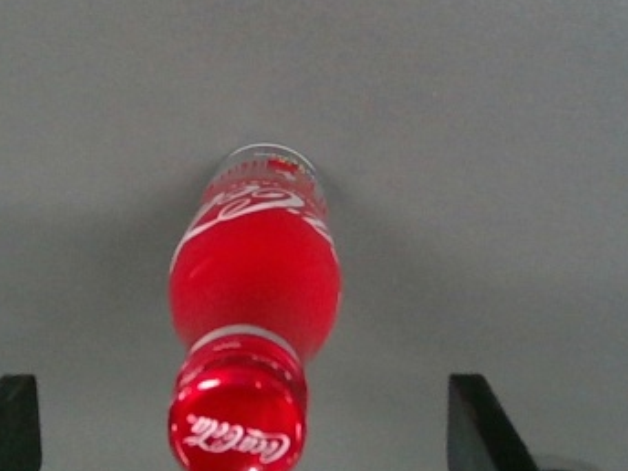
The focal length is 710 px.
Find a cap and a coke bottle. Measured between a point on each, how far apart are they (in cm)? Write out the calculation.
Cap: pixel (241, 393), depth ≈ 14.0 cm
Coke bottle: pixel (254, 265), depth ≈ 18.8 cm
Difference in the image plane ≈ 1.8 cm
Depth difference = 18.8 - 14.0 = 4.8 cm
Distance = √(difference in the image plane² + depth difference²) = √(1.8² + 4.8²) = 5.1 cm
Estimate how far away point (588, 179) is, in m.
0.320
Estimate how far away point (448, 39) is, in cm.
30.9
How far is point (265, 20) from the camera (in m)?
0.306
